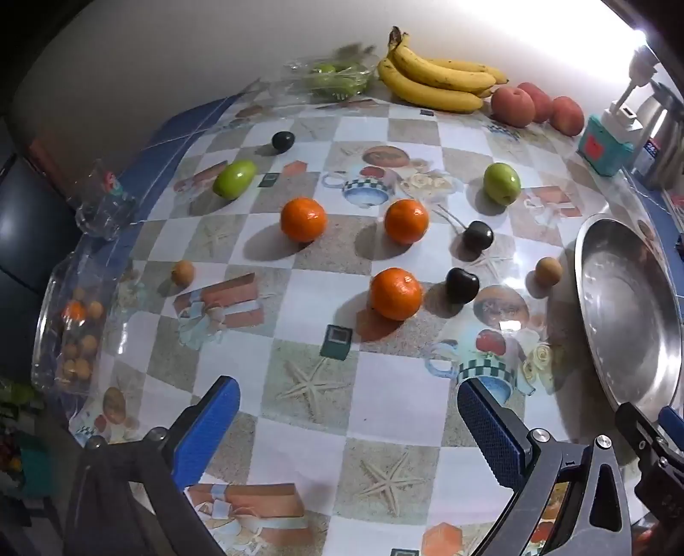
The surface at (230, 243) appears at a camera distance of 228 mm.
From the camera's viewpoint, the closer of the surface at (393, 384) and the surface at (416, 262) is the surface at (393, 384).
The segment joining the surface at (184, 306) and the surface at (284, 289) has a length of 97 mm.
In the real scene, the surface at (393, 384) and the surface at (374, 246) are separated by 116 mm, point to point.
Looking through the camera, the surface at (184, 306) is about 204 mm away.
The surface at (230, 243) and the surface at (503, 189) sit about 276 mm from each other.
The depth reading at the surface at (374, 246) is 223 mm.
